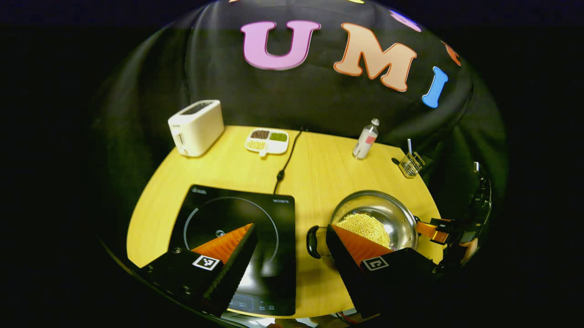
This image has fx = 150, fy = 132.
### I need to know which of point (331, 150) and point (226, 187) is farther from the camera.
point (331, 150)

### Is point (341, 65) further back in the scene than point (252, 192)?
yes

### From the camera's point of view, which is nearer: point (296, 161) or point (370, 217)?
point (370, 217)

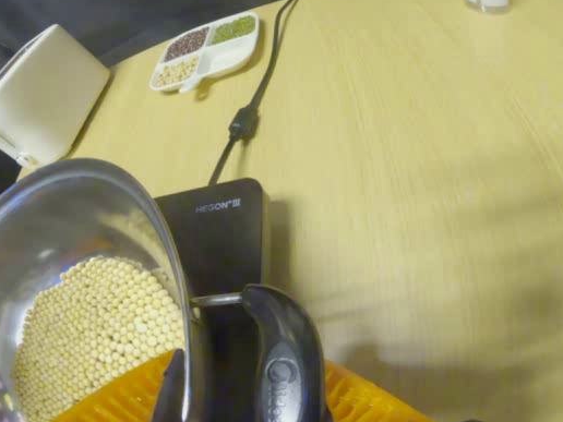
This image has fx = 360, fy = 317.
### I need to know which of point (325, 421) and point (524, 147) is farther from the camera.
point (524, 147)

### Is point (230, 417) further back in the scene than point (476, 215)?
no

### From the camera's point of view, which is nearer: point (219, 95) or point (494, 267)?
point (494, 267)

